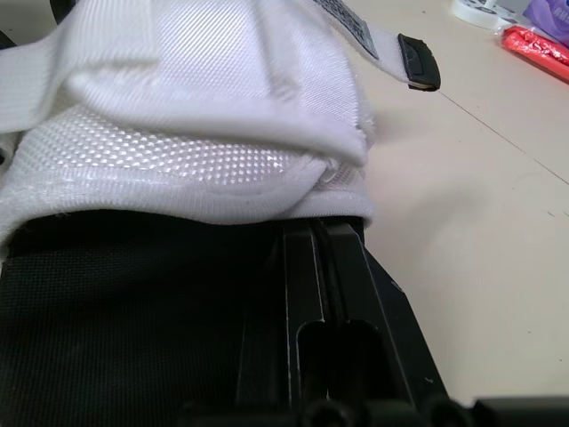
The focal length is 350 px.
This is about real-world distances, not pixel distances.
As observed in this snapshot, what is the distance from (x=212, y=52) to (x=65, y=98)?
0.095 ft

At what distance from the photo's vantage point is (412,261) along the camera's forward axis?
0.145 meters

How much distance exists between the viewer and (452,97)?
259 millimetres

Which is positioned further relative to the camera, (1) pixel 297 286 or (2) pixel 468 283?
(2) pixel 468 283

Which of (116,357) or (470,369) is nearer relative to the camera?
(116,357)

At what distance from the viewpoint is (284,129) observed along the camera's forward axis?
0.220 feet

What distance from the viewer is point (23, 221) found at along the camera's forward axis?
61 mm

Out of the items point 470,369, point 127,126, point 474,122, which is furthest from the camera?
point 474,122

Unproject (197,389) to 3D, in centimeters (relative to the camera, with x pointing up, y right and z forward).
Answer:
(-3.7, -1.8, 7.1)

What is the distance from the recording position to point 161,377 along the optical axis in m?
0.071

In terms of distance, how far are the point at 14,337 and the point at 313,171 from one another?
0.065 meters

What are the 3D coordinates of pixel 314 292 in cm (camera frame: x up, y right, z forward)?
(-1.4, 0.5, 6.1)

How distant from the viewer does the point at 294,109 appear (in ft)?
0.229

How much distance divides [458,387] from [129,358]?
0.103 metres

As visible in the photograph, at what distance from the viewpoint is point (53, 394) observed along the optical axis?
0.063 metres

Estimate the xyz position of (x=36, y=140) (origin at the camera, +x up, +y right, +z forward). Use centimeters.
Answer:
(1.3, -4.6, 6.3)

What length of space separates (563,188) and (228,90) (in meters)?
0.231

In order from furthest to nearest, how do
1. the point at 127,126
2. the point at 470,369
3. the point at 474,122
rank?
the point at 474,122 > the point at 470,369 > the point at 127,126

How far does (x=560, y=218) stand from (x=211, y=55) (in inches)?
8.26

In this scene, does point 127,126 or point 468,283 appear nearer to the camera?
point 127,126

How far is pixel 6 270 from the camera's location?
66 millimetres

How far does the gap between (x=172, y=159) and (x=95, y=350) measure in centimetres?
4.2

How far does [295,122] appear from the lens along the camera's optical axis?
0.069m
